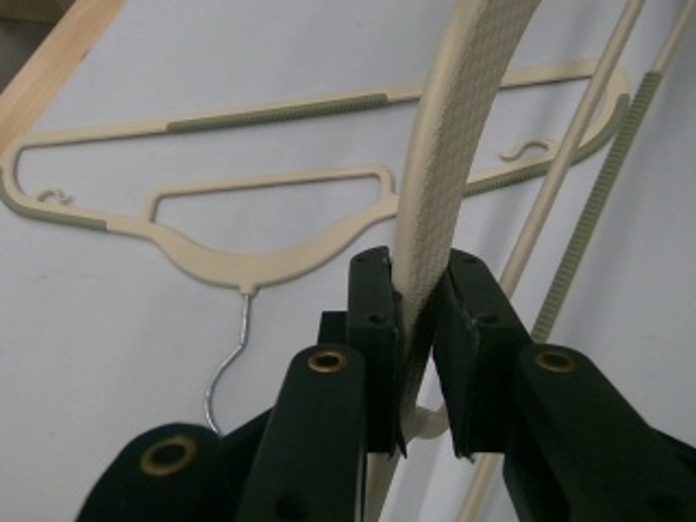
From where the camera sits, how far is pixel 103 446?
235mm

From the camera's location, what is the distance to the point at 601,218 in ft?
0.73

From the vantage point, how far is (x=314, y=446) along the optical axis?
5.6 centimetres

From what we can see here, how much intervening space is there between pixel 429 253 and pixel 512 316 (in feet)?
0.07

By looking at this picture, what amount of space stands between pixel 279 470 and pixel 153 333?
0.23 metres

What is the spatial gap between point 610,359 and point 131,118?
330 mm

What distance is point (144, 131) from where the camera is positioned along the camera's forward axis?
31.9cm

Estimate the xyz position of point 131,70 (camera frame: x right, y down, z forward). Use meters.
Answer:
(-0.162, -0.143, 0.356)

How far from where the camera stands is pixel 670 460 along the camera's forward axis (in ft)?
0.17

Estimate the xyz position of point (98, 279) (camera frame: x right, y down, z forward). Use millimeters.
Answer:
(-147, 11, 281)

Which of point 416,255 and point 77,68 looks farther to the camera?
point 77,68

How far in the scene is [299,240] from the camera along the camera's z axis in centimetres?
25.9

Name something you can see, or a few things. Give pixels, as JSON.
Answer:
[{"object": "cream hanger", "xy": [451, 140]}]

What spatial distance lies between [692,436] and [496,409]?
154 mm

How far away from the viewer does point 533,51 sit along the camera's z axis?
276 millimetres

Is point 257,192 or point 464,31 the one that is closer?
point 464,31

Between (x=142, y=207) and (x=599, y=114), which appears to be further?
(x=142, y=207)

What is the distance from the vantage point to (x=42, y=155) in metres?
0.34
